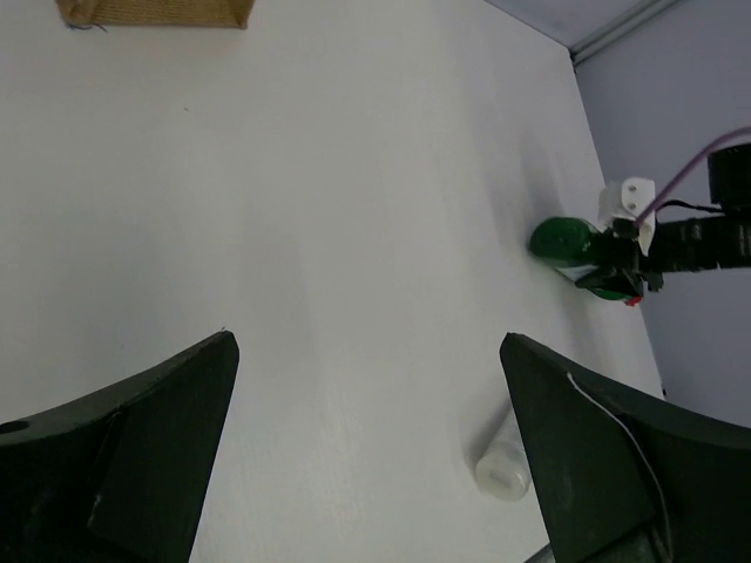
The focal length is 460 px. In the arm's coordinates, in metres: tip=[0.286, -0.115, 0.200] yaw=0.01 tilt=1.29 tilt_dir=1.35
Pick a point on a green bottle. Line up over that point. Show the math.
Green bottle: pixel (561, 239)
Where the gripper would land: (191, 393)
Offset right in the image: about 0.379 m
Offset up in the image: about 0.199 m
Image right, in the arm's axes = (cos(yaw), sin(yaw)) = (cos(0.01), sin(0.01)) = (1.000, 0.010)
Image up, in the arm's axes = (-sin(yaw), cos(yaw)) = (-0.010, 1.000)
Move = offset right * image right + offset up * image up = 0.379 * (1.000, 0.010) + 0.199 * (-0.010, 1.000) = (0.377, 0.203) m
New position = tip + move = (0.286, -0.115) + (0.377, 0.203) = (0.663, 0.088) m
Length of the move = sqrt(0.377^2 + 0.203^2) = 0.428 m
Already lined up (within 0.02 m)? 0.428 >= 0.02, so no
